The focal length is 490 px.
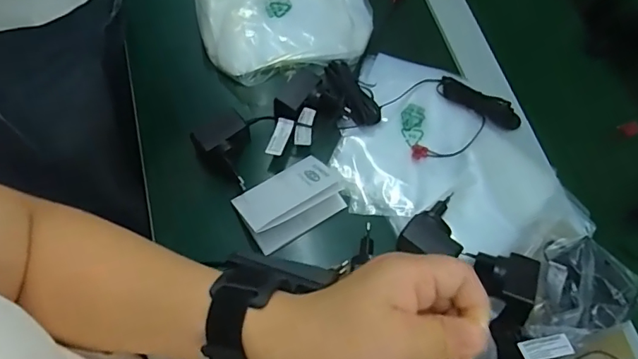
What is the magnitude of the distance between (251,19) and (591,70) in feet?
1.528

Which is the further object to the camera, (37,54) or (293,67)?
(293,67)

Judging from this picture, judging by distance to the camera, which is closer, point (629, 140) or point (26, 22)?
point (26, 22)

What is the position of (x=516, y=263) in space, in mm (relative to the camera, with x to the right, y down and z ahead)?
(194, 82, 482)

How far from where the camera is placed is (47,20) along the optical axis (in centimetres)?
43.0

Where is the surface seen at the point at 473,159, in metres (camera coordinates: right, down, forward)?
(0.175, -0.023, 0.557)

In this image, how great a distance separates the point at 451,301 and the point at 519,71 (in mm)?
562

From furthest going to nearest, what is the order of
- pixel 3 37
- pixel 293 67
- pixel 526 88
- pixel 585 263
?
pixel 526 88 > pixel 293 67 > pixel 585 263 > pixel 3 37

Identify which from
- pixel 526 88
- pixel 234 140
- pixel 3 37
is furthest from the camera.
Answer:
pixel 526 88

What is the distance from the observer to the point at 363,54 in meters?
0.616

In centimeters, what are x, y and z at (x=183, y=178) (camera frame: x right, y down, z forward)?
(-19.3, -0.2, 69.5)

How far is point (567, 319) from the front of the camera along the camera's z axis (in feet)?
1.471

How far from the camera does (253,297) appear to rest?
0.856 ft

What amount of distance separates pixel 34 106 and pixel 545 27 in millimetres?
664

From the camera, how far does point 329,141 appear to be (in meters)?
0.566

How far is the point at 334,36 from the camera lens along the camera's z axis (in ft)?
1.993

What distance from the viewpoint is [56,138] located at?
0.544m

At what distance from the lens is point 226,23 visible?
1.955 ft

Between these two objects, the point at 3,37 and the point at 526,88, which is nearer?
the point at 3,37

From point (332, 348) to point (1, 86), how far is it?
40.5cm

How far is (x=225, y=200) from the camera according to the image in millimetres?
707

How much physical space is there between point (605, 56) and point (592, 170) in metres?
0.158

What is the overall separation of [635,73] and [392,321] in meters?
0.594
